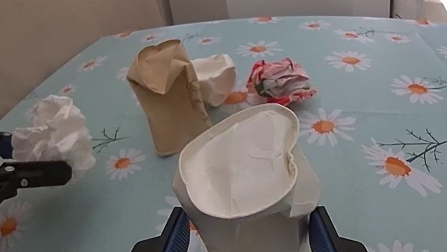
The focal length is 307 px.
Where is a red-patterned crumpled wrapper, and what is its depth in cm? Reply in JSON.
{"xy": [281, 81], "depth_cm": 27.3}
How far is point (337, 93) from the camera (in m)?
0.31
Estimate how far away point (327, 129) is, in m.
0.26
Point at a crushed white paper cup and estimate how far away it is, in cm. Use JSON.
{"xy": [247, 196], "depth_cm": 10.0}
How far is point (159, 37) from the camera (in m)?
0.55
